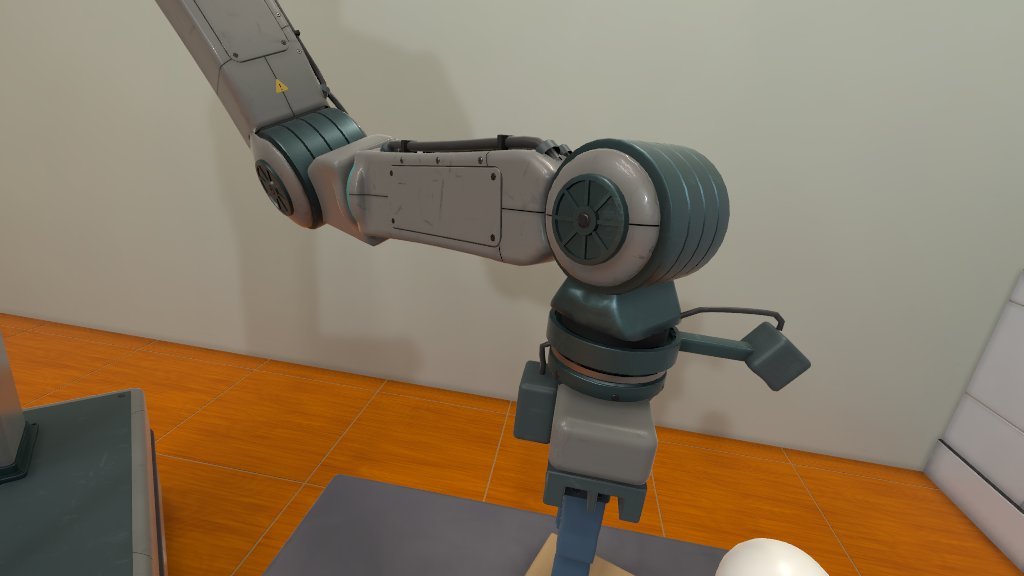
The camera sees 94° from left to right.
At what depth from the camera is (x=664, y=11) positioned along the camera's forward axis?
105.8cm

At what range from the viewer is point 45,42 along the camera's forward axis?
128.7 centimetres

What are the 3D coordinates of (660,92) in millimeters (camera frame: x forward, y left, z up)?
(1110, -346, 455)

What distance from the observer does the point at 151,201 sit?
1392 millimetres

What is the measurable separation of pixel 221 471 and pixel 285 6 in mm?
1103

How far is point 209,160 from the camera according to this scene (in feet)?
4.35

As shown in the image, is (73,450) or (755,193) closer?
(73,450)

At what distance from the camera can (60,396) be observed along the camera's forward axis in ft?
4.01

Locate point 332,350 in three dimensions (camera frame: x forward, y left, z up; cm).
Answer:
(146.2, 55.1, -19.2)

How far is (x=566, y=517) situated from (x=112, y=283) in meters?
1.80

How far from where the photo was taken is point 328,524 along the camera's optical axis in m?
0.40

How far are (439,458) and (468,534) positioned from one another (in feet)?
2.58

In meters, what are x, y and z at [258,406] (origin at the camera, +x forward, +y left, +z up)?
(1.271, 0.676, -0.316)

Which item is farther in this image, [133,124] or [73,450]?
[133,124]

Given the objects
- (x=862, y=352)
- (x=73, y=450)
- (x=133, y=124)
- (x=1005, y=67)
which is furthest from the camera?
(x=133, y=124)

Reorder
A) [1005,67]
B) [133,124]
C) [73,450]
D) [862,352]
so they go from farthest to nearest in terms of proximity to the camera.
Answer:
[133,124] → [862,352] → [1005,67] → [73,450]

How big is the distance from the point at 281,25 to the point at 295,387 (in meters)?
1.15

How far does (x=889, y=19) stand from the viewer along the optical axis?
1004mm

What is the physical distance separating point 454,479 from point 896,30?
136.7 centimetres

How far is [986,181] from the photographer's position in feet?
3.51

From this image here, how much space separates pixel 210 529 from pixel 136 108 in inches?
44.57

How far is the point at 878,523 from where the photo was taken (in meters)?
1.10

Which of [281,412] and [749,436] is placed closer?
[281,412]
